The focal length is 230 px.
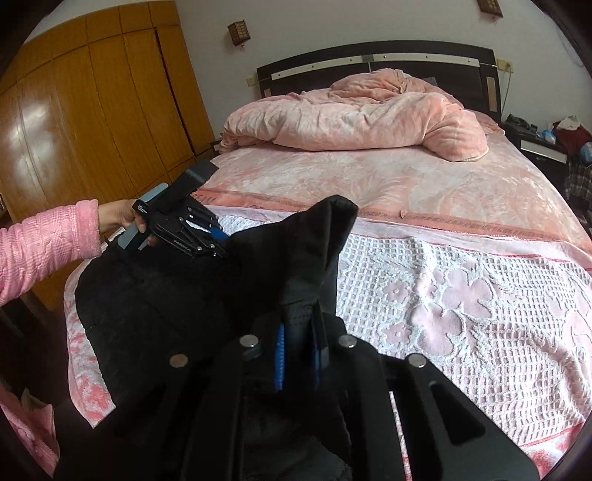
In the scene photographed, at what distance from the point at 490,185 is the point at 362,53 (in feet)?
4.972

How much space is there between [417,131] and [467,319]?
0.706m

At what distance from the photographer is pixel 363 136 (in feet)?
2.535

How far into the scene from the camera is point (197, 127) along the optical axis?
2.258m

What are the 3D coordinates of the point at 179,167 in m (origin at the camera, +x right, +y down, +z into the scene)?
(-1.312, -0.835, 2.159)

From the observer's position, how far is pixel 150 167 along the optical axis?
72.98 inches

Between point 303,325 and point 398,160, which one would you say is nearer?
point 303,325

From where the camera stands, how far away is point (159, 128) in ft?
6.035

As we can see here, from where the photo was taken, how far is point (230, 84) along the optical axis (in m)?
1.984

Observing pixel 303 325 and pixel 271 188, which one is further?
pixel 271 188

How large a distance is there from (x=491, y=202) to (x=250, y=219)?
0.634 m

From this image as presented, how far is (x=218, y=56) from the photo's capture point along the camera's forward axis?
1771 mm

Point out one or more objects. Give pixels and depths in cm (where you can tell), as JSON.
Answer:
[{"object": "crumpled pink quilt", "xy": [355, 115], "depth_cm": 79.4}, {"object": "black pants", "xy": [159, 296]}, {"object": "pink sheet", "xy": [370, 178], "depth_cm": 62.4}, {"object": "wooden wardrobe", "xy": [93, 111]}, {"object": "cluttered nightstand", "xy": [542, 144]}]

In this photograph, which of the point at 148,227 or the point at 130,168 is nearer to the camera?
the point at 148,227

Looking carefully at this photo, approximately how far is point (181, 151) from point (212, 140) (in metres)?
0.486

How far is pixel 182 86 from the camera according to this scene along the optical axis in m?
1.920

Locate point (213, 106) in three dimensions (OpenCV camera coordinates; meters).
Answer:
(-1.038, -1.669, 2.267)

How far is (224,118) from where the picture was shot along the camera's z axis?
230.6cm
